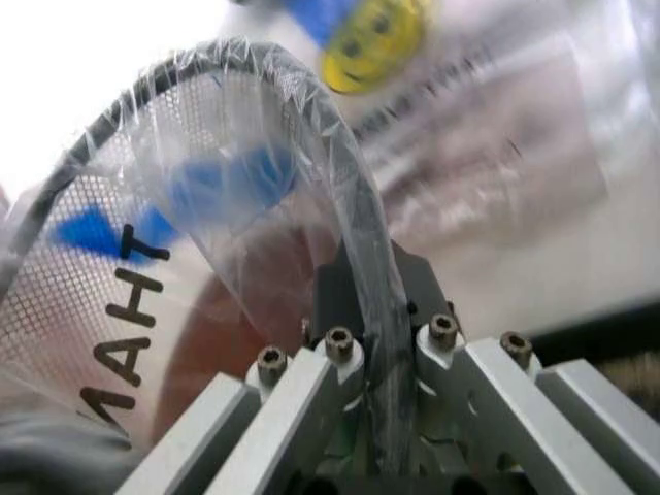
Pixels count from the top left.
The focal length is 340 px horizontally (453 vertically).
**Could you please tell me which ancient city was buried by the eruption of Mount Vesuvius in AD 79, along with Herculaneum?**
Pompeii

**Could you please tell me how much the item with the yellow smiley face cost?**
I'm sorry, but the photo doesn't show what it cost, so I can't tell.

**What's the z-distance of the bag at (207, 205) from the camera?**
17.8 cm.

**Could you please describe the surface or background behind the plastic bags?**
The background is mostly pale and out of focus, with a bright white area at the upper left.

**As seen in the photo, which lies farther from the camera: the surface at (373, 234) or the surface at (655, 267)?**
The surface at (655, 267).

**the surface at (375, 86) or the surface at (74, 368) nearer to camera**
The surface at (74, 368).

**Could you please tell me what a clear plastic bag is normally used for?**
Holding or carrying items

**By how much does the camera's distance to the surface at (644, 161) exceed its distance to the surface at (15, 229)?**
4.4 cm.

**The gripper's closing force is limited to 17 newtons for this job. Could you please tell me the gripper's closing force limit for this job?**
The gripper's closing force is limited to 17 newtons.

